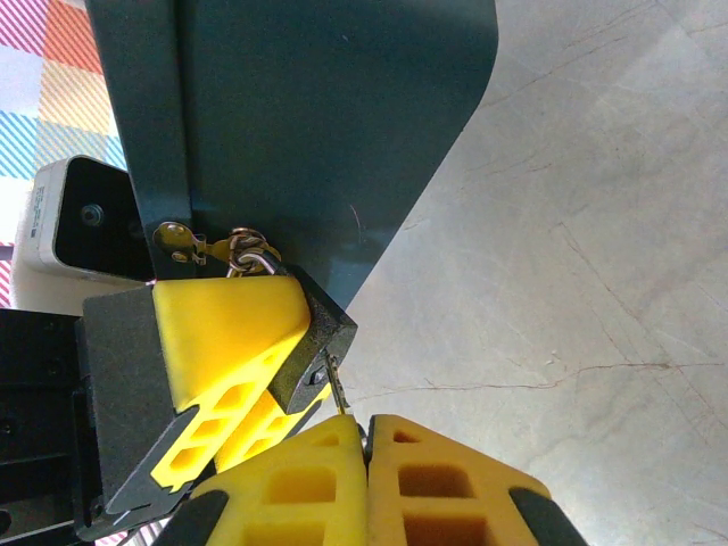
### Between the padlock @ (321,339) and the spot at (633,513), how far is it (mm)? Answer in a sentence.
The Euclidean distance from the spot at (633,513) to the padlock @ (321,339) measures 113 mm.

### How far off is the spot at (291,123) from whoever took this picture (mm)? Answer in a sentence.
From the lens, the spot at (291,123) is about 96 mm away.

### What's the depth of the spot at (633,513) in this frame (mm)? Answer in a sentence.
The spot at (633,513) lies at roughly 138 mm from the camera.

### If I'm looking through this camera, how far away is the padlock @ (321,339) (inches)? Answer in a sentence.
The depth of the padlock @ (321,339) is 4.6 in.

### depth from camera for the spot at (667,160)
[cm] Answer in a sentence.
From the lens, the spot at (667,160) is about 13.8 cm away.

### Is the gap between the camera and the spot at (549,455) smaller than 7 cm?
Nope.

